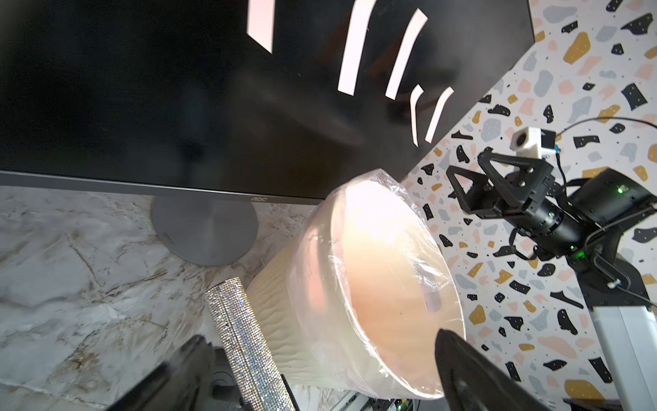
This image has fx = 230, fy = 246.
Relative to the camera, the spot at pixel (244, 386) sits at a depth of 214 mm.
The depth of the spot at pixel (330, 252) is 226 mm.
The spot at pixel (371, 314) and the spot at pixel (502, 269) differ in depth, and the closer of them is the spot at pixel (371, 314).
The straight-line distance between the spot at pixel (330, 252) and the spot at pixel (77, 201) is 415 mm.
From the viewpoint of this photo, the spot at pixel (77, 201) is 357 mm away.
